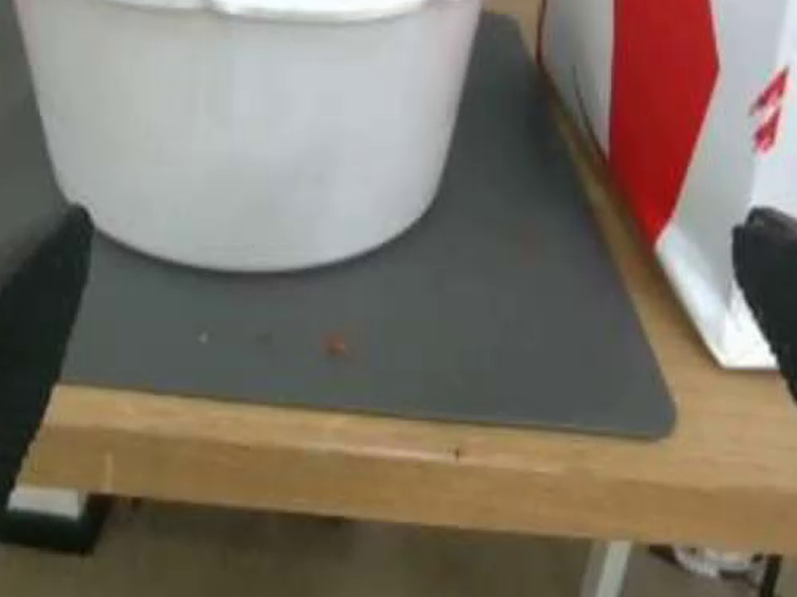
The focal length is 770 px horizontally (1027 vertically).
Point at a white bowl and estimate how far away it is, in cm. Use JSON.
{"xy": [248, 57], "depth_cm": 26.2}
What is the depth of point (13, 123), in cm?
40.2
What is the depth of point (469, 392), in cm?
27.6
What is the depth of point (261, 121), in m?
0.275
